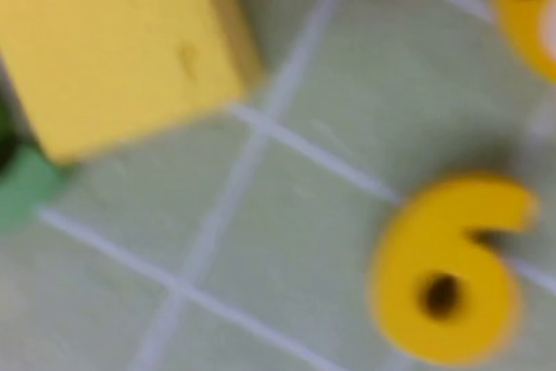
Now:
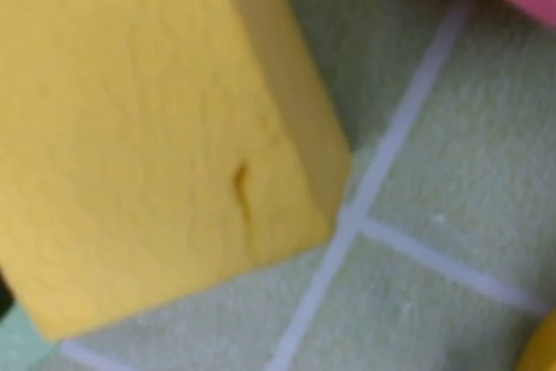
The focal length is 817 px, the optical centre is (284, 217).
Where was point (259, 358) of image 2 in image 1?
[189, 232]
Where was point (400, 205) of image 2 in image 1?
[297, 117]
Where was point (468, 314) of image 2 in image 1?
[342, 201]
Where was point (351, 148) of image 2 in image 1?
[264, 69]
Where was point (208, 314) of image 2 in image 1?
[153, 196]
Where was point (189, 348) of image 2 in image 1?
[137, 223]
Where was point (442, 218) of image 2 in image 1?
[326, 128]
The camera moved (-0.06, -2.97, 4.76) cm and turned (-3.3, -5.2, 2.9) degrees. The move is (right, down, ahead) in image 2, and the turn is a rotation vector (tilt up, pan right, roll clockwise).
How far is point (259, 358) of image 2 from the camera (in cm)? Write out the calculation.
Match in image 1: (189, 232)
Lens distortion: small
Corrected for the turn = (189, 232) rotated by (3.3, 5.2, -2.9) degrees = (263, 188)
Parallax in y = 188 - 358 = -170 px
Pixels from centre = 188 - 217 = -29 px
Depth = (focal length × move down - pixels from centre × move ahead) / parallax = (817 × (-2.97) - (-29) × 4.76) / (-170) = (-2426.49 - (-138.04)) / (-170) = -2288.45 / (-170) = 13.5 cm
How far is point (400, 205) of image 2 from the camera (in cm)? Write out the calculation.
Match in image 1: (297, 117)
Lens distortion: small
Corrected for the turn = (297, 117) rotated by (3.3, 5.2, -2.9) degrees = (366, 66)
Parallax in y = 66 - 205 = -139 px
Pixels from centre = 66 - 217 = -151 px
Depth = (focal length × move down - pixels from centre × move ahead) / parallax = (817 × (-2.97) - (-151) × 4.76) / (-139) = (-2426.49 - (-718.76)) / (-139) = -1707.73 / (-139) = 12.3 cm
